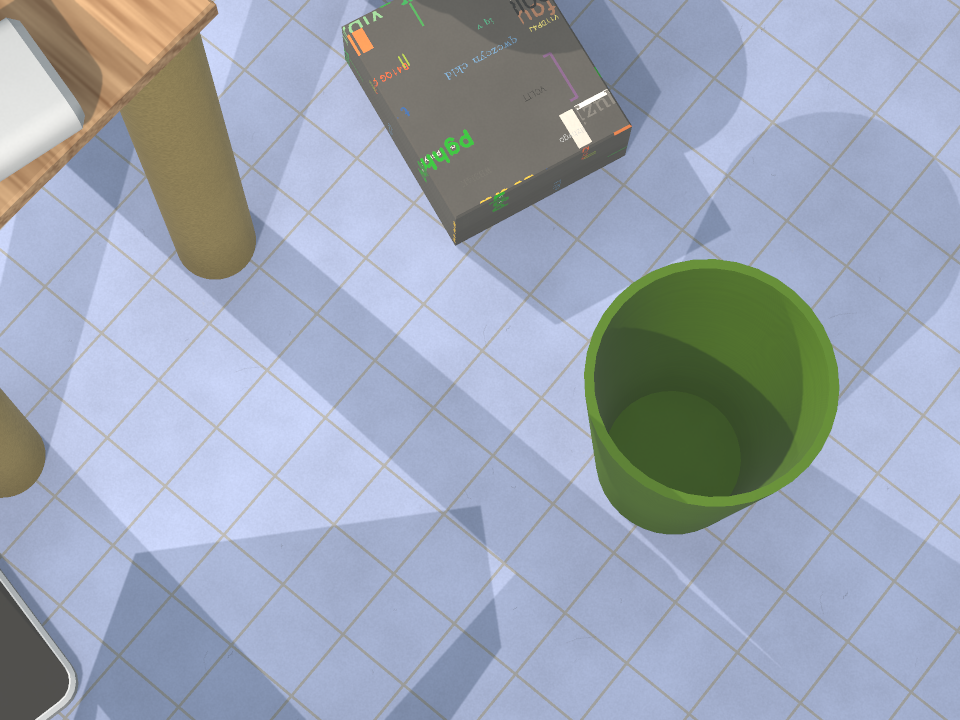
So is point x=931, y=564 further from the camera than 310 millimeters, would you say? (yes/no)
Yes
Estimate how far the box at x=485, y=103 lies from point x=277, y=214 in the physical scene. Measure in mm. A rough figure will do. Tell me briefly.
88 millimeters or so.
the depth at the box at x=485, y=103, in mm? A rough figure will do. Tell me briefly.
Roughly 732 millimeters.
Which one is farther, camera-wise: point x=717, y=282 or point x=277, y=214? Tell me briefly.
That would be point x=277, y=214.
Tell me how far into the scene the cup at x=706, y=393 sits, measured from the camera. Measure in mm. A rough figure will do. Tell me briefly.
About 728 millimeters.
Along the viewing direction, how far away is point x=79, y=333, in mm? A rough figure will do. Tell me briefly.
Approximately 740 millimeters.
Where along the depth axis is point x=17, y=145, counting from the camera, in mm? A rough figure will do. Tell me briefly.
I'd say 522 millimeters.
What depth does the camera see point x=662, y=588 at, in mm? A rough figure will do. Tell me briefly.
I'd say 720 millimeters.
